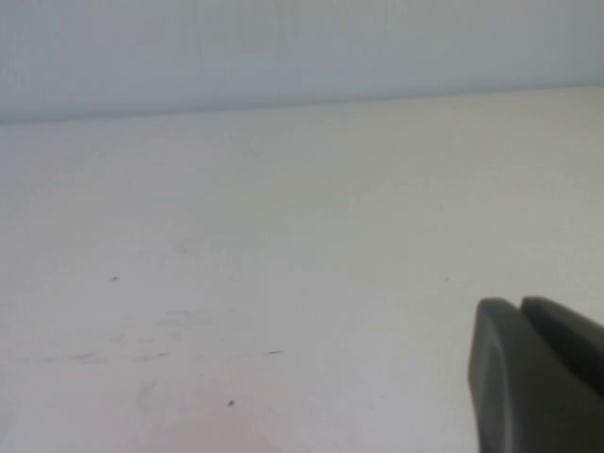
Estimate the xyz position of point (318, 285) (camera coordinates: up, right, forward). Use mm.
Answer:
(-37, 14, 450)

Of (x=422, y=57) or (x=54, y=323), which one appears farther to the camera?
(x=422, y=57)

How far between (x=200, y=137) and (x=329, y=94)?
16.7 centimetres

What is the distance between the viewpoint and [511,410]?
79 millimetres

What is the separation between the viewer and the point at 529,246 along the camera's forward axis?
1.512 feet

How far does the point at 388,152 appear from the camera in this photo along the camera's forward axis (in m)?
0.617

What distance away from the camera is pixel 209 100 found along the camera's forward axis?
71.3 cm

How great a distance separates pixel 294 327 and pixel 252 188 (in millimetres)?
208

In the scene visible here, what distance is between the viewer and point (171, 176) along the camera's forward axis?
614 millimetres

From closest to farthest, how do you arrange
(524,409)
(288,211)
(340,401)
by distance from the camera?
(524,409)
(340,401)
(288,211)

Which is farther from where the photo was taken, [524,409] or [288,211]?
[288,211]

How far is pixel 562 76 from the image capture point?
0.693m

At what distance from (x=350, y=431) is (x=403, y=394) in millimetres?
42

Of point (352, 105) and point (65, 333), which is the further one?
point (352, 105)

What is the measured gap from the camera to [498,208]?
1.671 ft

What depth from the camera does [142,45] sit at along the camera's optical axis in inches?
26.61

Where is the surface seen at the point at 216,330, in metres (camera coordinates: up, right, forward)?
(-0.068, -0.061, 0.421)

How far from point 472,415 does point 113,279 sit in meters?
0.301

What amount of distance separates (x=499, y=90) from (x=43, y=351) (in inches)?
22.80

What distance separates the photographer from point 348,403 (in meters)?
0.357

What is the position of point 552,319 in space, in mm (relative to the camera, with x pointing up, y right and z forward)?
(-15, 46, 105)

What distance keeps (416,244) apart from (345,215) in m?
0.077

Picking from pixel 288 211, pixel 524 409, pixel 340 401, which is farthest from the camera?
pixel 288 211
